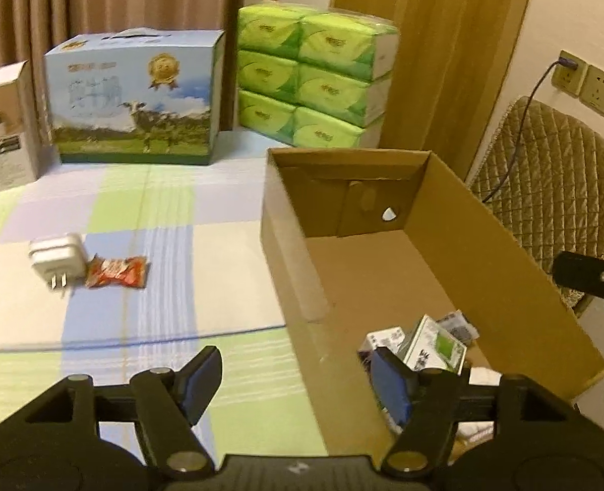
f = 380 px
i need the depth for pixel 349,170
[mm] ~427 mm.
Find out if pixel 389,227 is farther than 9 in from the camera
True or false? True.
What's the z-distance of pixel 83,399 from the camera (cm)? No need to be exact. ~7 cm.
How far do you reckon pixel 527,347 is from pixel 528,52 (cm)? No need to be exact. ~77 cm.
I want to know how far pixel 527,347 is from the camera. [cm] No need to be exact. ~31 cm.
